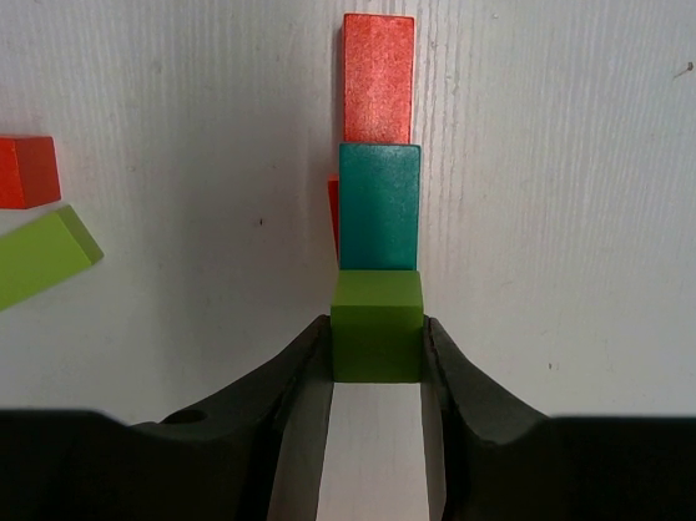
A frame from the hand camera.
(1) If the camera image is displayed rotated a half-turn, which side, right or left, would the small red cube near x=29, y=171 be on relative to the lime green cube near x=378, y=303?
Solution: right
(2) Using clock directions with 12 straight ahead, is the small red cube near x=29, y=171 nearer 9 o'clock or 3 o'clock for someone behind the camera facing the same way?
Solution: 9 o'clock
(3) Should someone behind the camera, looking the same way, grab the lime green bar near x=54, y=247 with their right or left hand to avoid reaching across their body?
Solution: left
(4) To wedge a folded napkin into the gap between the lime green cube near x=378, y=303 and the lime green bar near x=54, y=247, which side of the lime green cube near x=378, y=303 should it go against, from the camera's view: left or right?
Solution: left
